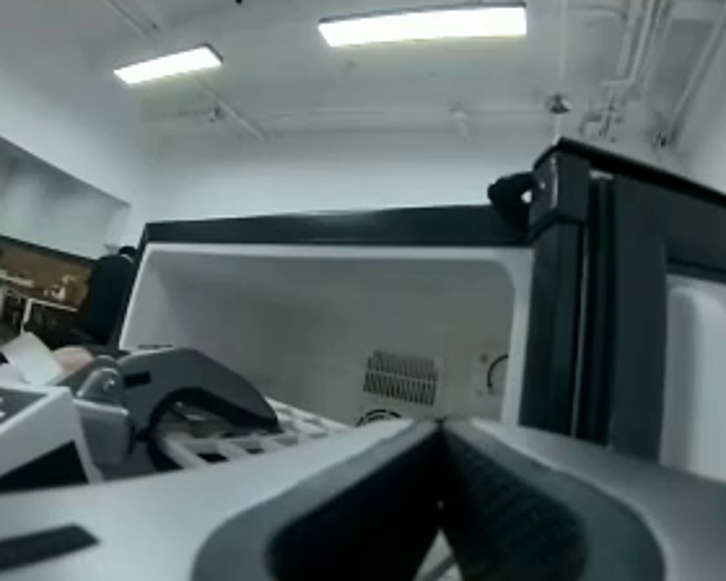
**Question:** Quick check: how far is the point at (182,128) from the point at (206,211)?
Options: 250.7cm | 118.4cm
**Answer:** 118.4cm

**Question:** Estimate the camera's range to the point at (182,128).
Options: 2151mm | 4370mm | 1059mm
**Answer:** 4370mm

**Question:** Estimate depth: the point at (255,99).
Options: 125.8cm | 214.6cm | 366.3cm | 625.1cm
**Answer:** 366.3cm

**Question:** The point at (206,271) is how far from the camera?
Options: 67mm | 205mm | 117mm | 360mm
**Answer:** 360mm

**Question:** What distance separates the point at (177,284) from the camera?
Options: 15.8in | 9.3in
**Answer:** 15.8in

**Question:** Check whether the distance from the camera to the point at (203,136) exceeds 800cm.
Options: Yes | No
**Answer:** No

